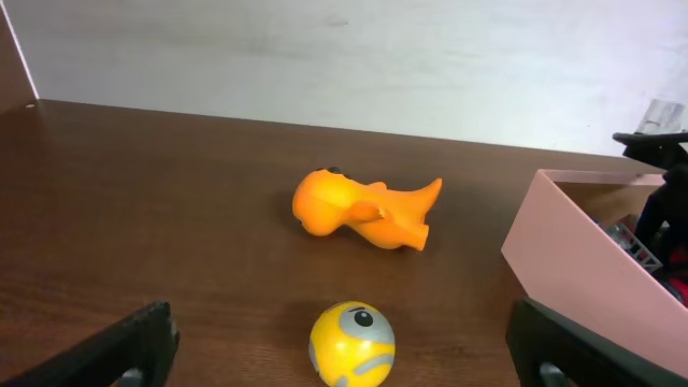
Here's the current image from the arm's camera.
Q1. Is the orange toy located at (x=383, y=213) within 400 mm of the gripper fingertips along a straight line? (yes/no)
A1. Yes

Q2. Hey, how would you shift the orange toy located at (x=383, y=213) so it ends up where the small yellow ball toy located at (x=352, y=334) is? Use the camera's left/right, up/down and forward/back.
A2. Left: 31 mm, then down: 68 mm, then back: 112 mm

